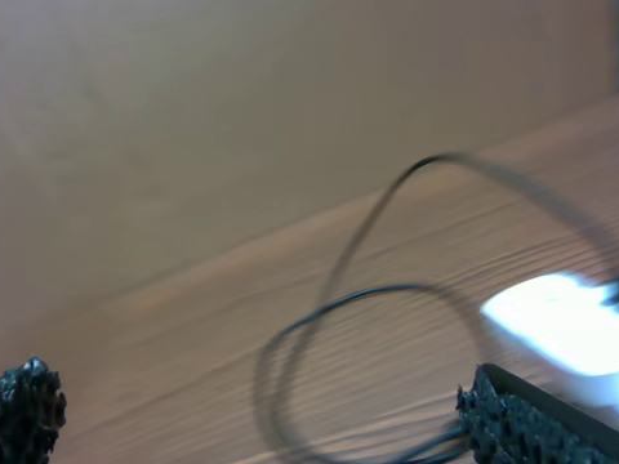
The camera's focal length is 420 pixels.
* **the spot at pixel [419, 139] camera range:** 24.2 inches
* **spatial distance the spot at pixel [284, 284] to the spot at pixel [424, 325]:** 7.4 inches
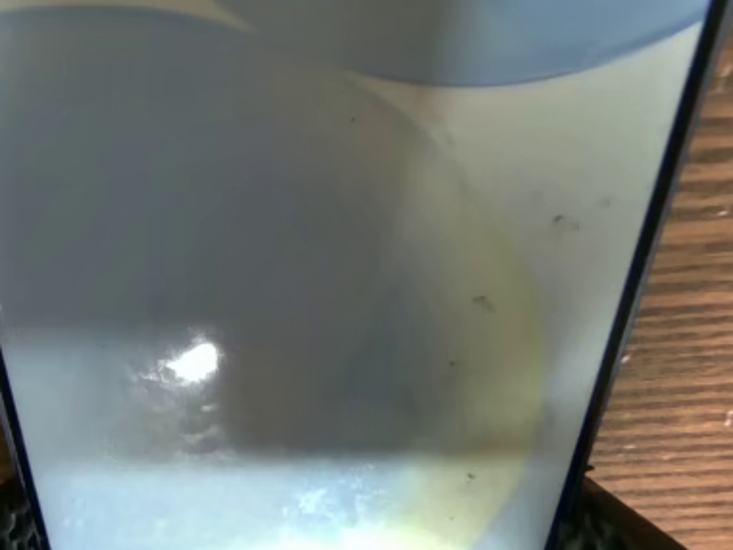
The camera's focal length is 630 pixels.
* **the spot at pixel [533, 245] camera range:** 2.9 inches
* **spatial distance the spot at pixel [139, 383] to the spot at pixel [676, 510]:** 3.4 inches
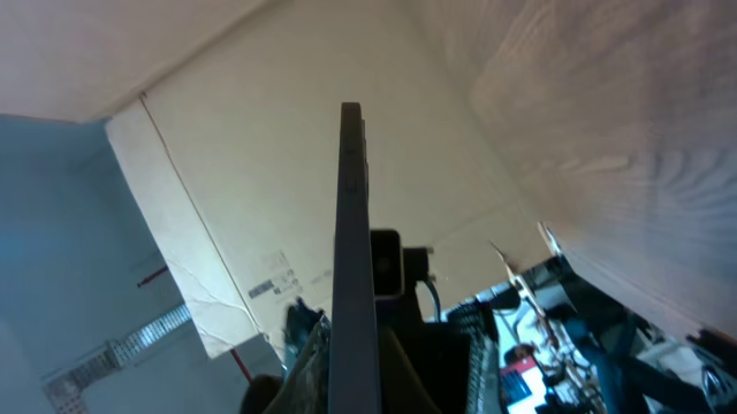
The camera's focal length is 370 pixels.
* **the spot at pixel [99, 174] camera range:** 86.0 inches
* **spatial distance the spot at pixel [240, 58] to the spot at pixel [119, 328]:** 65.6 inches
